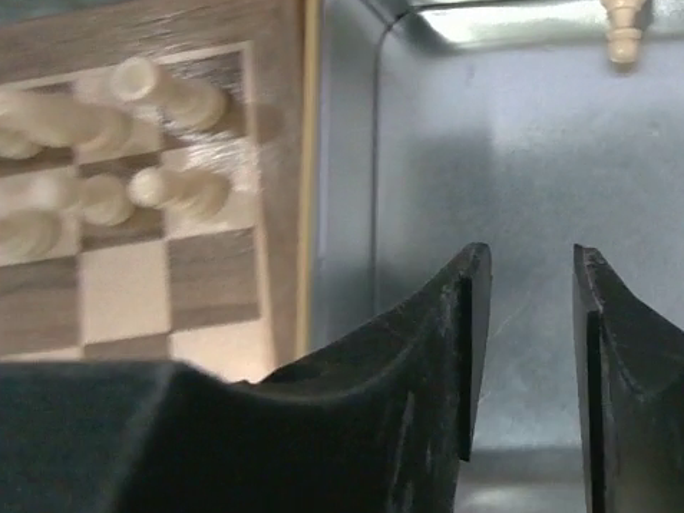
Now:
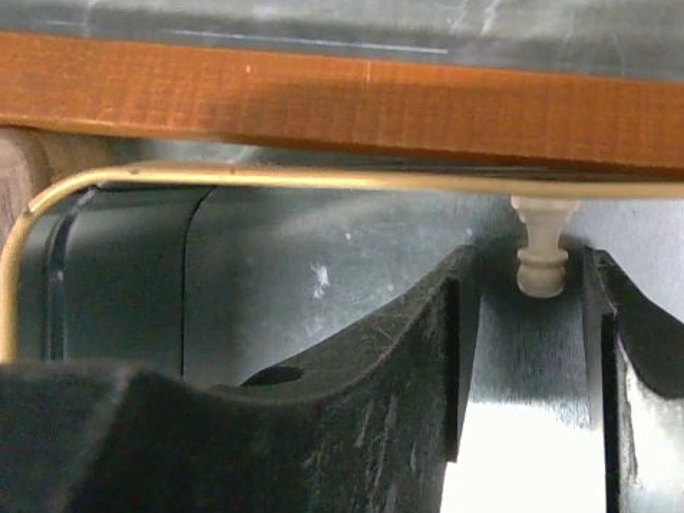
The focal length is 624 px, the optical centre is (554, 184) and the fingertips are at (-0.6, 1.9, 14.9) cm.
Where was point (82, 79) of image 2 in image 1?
out of view
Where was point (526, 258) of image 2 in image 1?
[613, 35]
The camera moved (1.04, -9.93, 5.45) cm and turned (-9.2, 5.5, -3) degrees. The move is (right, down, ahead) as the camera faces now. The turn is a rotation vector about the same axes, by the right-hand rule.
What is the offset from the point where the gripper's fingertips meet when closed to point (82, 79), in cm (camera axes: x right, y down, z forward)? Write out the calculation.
In image 1: out of view, so can't triangulate
Estimated depth ≈ 13.3 cm
Right of the camera ≈ -10.2 cm
Down from the camera ≈ -2.3 cm
From the fingertips = (right, down, depth) - fingertips = (-10.2, -2.3, 13.3) - (-0.6, 1.9, 14.9) = (-9.6, -4.2, -1.6) cm
Between the fingers? no
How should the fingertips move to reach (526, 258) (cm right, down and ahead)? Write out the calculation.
In image 1: (613, 35)
Lens distortion: small
With the camera's turn undone = (613, 35) rotated by (9.2, -5.5, 3) degrees = (565, -73)
Parallax in y = -73 - 258 = -331 px
Pixels from centre = -73 - 184 = -257 px
Depth = (focal length * move down - pixels from centre * move ahead) / parallax = (624 * (-9.93) - (-257) * 5.45) / (-331) = (-6196.32 - (-1400.65)) / (-331) = -4795.67 / (-331) = 14.5 cm
Right of the camera = (x - centre x) * depth / focal length = (526 - 554) * 14.5 / 624 = -0.7 cm
Down from the camera = (y - centre y) * depth / focal length = (258 - 184) * 14.5 / 624 = 1.7 cm
From the fingertips = (right, down, depth) - fingertips = (-0.7, 1.7, 14.5) - (-0.6, 1.9, 14.9) = (-0.1, -0.2, -0.4) cm
Between the fingers? yes
